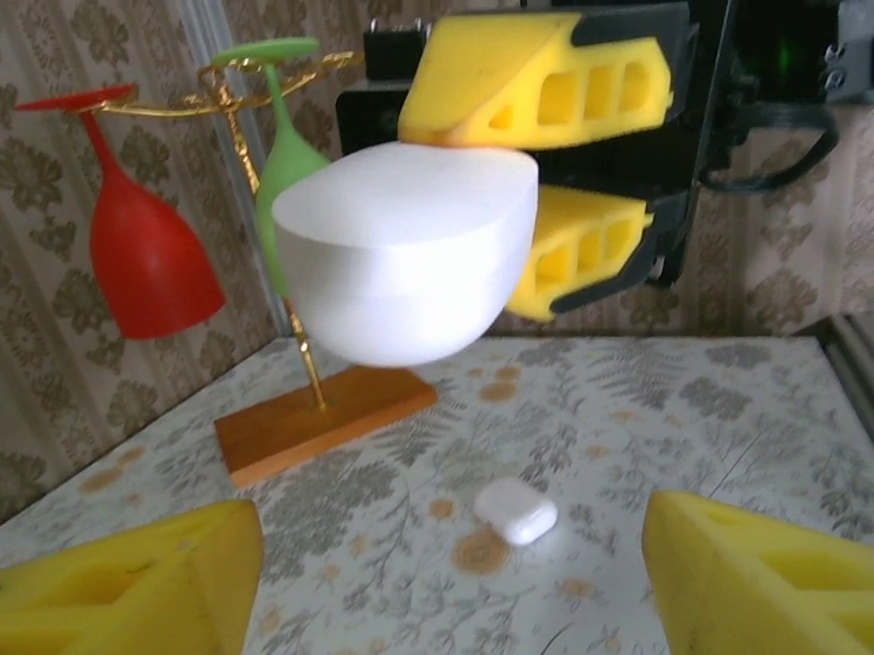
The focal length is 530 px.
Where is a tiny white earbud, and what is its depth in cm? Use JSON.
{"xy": [518, 512], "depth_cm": 36.3}
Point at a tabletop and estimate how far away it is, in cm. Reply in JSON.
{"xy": [710, 411], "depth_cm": 46.2}
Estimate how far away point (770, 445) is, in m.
0.407
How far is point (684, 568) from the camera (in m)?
0.075
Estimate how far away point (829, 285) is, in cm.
57.4
